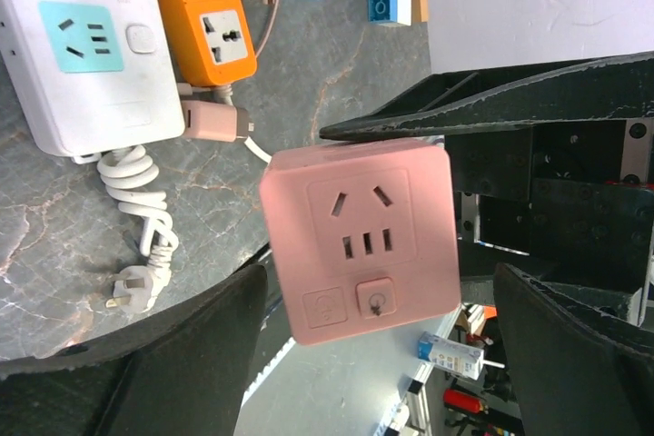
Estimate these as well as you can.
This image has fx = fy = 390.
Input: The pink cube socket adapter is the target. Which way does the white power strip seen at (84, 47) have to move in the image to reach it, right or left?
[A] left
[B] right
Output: [B]
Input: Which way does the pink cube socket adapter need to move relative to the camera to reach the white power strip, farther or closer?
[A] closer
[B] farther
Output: [B]
